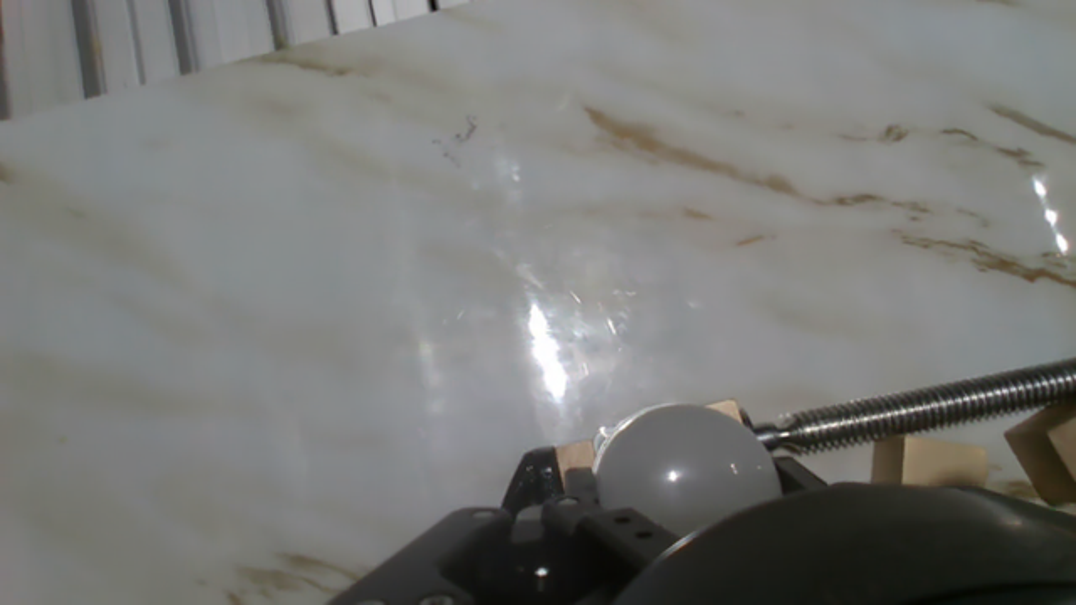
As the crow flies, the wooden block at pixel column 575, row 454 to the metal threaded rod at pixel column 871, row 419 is 0.116 meters.
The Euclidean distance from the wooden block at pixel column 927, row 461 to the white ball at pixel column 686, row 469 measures 0.127 meters.
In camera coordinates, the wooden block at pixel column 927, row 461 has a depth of 0.275 meters.
